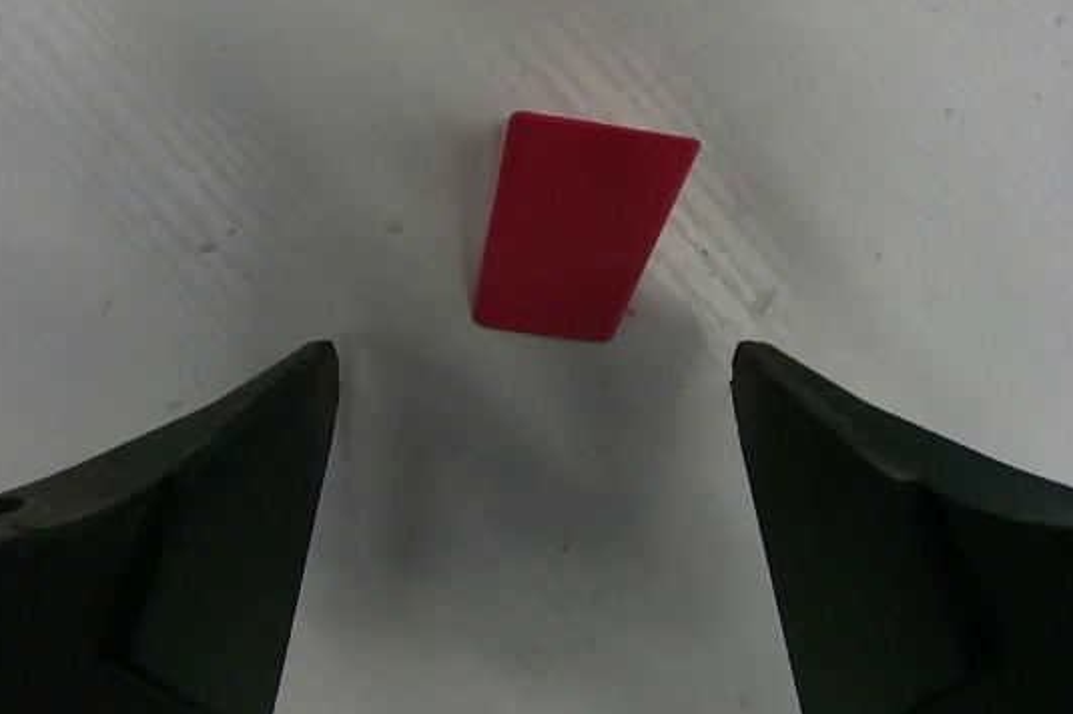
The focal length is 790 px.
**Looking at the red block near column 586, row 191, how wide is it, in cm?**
Around 2.9 cm, I'd say.

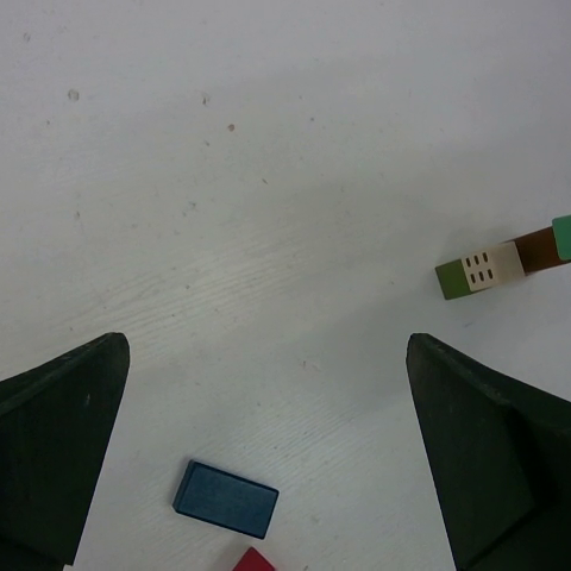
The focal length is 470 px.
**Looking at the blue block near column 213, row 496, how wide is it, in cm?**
Around 3.0 cm, I'd say.

